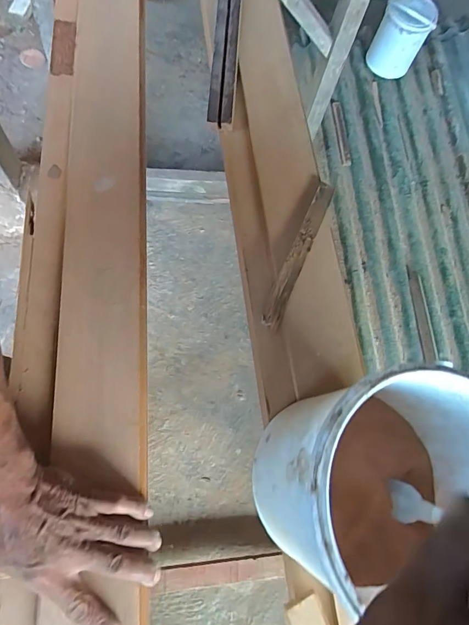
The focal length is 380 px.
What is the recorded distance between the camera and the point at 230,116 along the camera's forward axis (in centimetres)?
55.2

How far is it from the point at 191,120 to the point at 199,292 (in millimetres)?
877

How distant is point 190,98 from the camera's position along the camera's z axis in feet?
5.431

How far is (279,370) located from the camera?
18.11 inches

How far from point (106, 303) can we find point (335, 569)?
34.1cm

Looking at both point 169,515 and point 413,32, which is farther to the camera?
point 413,32

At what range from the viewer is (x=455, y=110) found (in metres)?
1.613

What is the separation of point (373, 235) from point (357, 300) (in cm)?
26.4

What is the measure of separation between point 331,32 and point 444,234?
0.787m

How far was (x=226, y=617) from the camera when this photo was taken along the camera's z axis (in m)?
1.131

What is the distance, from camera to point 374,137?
1.497 meters

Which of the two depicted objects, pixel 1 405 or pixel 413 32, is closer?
pixel 1 405

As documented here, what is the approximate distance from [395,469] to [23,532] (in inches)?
13.40

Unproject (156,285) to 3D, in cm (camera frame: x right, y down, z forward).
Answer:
(-28.6, -9.9, 140.2)

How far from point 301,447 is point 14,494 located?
0.789ft

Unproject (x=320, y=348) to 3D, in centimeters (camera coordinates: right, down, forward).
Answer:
(10.8, 4.5, 48.1)

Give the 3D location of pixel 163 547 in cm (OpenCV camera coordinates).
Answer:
(-20.6, 68.7, 112.0)

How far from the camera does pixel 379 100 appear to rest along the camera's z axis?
5.205 feet

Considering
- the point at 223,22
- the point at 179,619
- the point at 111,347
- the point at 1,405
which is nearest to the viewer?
the point at 1,405

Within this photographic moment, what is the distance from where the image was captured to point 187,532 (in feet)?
3.817

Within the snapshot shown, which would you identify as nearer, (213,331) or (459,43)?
(213,331)

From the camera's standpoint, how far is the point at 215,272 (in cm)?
145.4

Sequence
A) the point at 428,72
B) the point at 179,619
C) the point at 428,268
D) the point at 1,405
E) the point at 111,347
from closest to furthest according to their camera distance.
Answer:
the point at 1,405 → the point at 111,347 → the point at 179,619 → the point at 428,268 → the point at 428,72
